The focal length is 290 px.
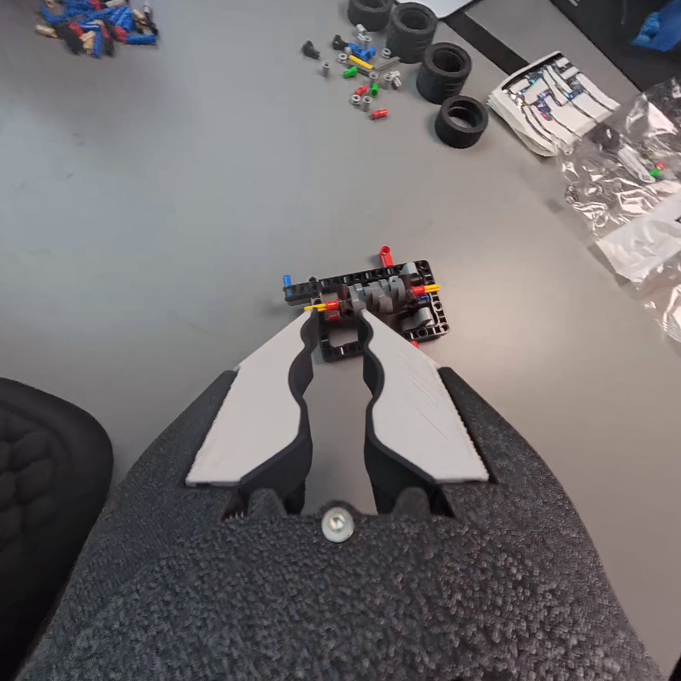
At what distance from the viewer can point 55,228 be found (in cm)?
19.8

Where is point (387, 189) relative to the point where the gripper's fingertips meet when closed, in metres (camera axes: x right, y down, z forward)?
(0.038, -0.107, 0.078)

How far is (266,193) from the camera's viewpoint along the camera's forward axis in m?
0.221

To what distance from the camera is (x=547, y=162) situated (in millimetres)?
253

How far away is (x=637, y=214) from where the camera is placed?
0.231 meters

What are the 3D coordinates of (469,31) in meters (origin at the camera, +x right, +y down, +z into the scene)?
(0.132, -0.316, 0.292)

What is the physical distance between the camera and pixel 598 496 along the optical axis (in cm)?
18.1

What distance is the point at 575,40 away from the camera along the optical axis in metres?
0.302

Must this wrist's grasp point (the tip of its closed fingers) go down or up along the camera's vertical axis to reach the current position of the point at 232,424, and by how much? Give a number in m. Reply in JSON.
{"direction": "down", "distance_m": 0.037}

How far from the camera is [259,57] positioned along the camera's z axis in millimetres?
257

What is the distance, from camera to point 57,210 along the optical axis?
20.2cm

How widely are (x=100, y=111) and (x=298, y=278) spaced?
213 millimetres

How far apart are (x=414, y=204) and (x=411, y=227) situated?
23 millimetres

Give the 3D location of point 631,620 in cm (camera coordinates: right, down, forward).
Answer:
(16.7, 16.1, 16.4)

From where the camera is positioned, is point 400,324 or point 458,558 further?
point 400,324

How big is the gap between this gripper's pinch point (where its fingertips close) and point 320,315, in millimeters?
33

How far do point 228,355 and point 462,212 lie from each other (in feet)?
0.694

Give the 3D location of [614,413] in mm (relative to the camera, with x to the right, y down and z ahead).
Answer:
(189, 50, 197)

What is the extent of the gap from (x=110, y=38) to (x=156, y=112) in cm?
8.8

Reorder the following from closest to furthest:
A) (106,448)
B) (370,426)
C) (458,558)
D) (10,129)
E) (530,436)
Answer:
(458,558) < (370,426) < (106,448) < (530,436) < (10,129)

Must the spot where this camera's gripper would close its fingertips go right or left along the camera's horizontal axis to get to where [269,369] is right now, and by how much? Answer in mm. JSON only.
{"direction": "left", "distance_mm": 24}

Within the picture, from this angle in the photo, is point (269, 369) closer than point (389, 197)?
Yes

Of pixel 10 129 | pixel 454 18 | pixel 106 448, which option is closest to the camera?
pixel 106 448

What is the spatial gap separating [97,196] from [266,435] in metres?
0.244

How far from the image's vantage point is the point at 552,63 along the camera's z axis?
0.884 ft

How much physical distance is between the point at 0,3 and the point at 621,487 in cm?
61.5
